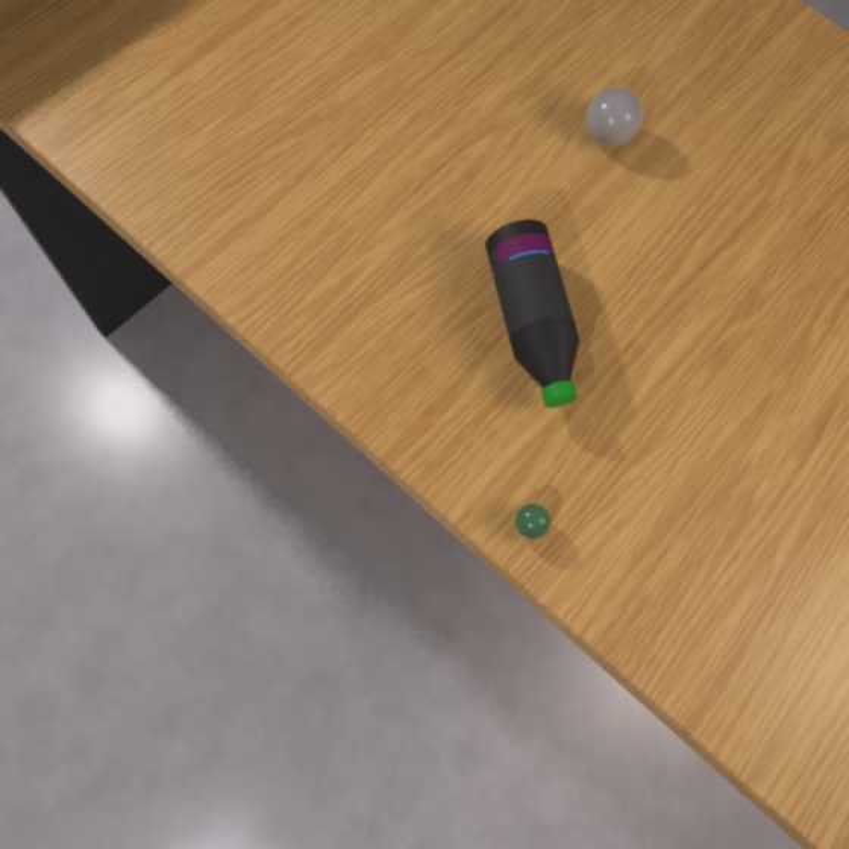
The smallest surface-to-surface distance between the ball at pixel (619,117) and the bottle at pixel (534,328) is 13.8 centimeters.
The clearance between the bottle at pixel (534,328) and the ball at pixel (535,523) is 8.8 centimeters.
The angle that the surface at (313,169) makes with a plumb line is 90 degrees.
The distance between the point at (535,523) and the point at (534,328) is 16.9 centimeters.
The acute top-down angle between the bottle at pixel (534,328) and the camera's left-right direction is 78 degrees.
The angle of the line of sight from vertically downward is 20 degrees.
